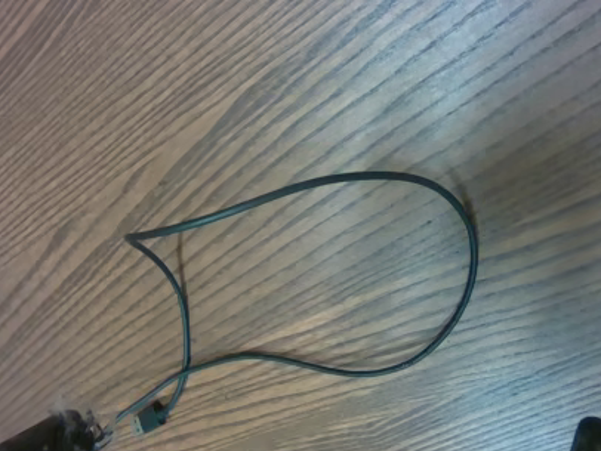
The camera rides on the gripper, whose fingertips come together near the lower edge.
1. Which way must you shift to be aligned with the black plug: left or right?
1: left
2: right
1
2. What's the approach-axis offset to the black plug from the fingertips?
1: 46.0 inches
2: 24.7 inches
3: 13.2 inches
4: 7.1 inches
4
